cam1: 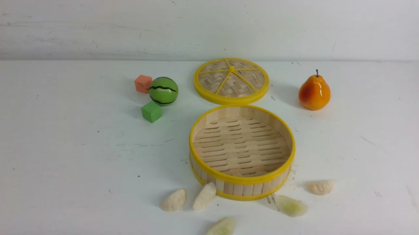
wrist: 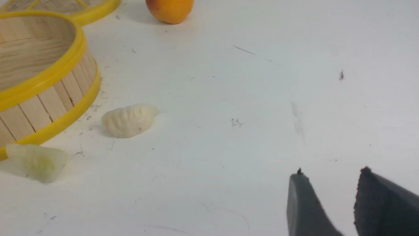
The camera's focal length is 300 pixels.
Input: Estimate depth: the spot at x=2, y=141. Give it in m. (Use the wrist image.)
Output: About 0.290 meters.
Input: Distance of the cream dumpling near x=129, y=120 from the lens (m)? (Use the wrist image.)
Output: About 0.307 meters.
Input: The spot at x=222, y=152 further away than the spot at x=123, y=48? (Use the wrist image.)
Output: Nope.
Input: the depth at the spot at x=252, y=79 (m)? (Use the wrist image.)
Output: About 0.376 meters.
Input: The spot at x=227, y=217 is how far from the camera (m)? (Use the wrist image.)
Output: About 0.242 meters.
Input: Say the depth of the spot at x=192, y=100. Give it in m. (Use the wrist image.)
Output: About 0.353 meters.
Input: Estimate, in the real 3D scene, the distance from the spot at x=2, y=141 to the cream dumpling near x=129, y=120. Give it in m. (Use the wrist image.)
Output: About 0.122 meters.
